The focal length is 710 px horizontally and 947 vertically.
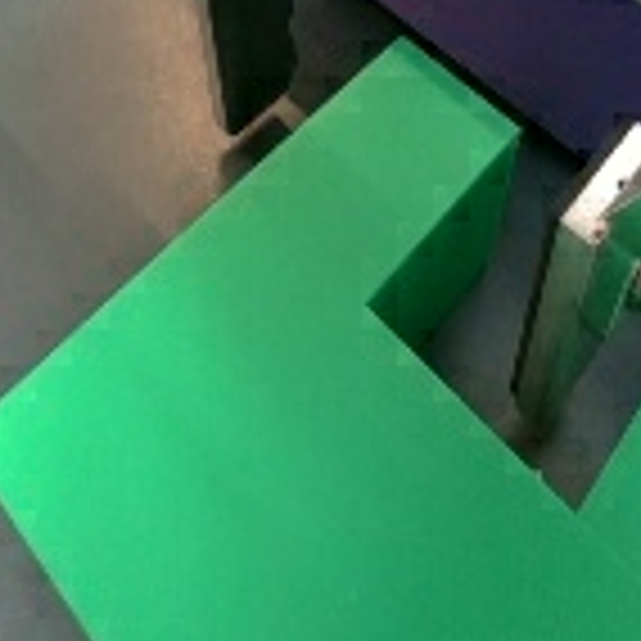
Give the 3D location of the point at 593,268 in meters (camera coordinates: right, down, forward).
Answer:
(0.040, -0.006, 0.101)

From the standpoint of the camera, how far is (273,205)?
128 mm

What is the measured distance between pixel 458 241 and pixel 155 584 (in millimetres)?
74

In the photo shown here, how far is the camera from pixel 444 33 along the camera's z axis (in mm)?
185

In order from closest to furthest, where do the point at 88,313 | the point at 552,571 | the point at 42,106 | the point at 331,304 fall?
1. the point at 552,571
2. the point at 331,304
3. the point at 88,313
4. the point at 42,106

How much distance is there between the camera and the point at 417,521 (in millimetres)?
100

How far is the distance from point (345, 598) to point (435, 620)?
0.49 inches

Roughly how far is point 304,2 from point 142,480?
0.427 ft

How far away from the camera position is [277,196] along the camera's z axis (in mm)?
129

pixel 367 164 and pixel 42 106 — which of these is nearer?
pixel 367 164

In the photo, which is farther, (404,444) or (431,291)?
(431,291)

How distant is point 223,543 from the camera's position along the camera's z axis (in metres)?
0.10

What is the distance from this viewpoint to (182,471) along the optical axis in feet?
0.35

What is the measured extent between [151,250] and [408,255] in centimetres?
6.4

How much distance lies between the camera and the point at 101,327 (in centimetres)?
11.7

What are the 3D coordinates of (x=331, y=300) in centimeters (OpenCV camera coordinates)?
(0.2, -0.2, 11.8)

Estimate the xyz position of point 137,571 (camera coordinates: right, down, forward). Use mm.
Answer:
(-26, 27, 101)

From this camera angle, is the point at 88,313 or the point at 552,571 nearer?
the point at 552,571

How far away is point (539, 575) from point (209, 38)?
107 mm

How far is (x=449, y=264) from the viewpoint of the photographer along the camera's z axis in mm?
139

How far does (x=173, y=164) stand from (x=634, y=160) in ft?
0.35

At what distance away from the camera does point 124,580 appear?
3.79 inches

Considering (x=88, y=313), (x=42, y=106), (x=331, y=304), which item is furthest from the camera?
(x=42, y=106)
